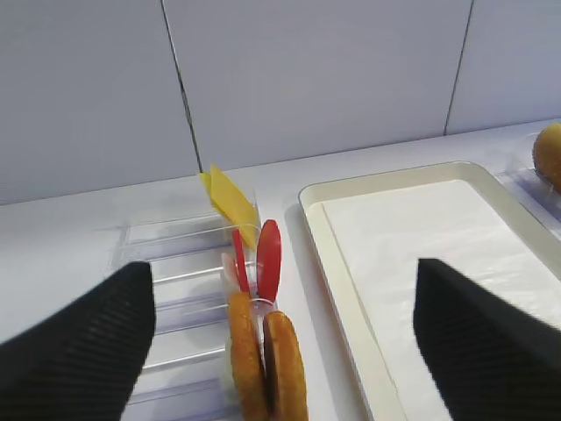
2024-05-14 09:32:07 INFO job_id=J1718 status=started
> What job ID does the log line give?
J1718
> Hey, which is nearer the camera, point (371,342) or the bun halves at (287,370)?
The bun halves at (287,370).
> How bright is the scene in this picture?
The scene is brightly lit, with pale surfaces that look nearly white.
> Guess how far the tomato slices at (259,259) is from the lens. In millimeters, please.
Around 446 mm.
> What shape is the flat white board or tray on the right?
Rectangular with rounded corners
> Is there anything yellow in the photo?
Yes, there is something yellow standing upright in the rack.
